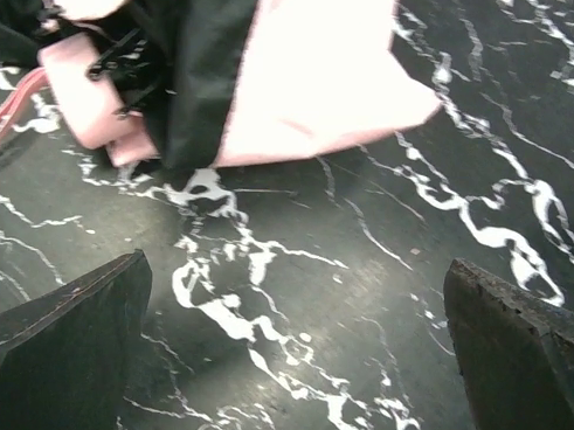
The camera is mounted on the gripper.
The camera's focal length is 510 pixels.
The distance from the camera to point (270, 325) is 0.262 m.
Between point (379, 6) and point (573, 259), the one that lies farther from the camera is point (573, 259).
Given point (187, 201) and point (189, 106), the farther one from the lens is point (187, 201).
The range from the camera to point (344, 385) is 0.266 m.
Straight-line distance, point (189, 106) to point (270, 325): 0.141 m.
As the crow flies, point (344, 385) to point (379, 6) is 0.185 m.
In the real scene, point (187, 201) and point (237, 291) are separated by 0.053 m, point to point.
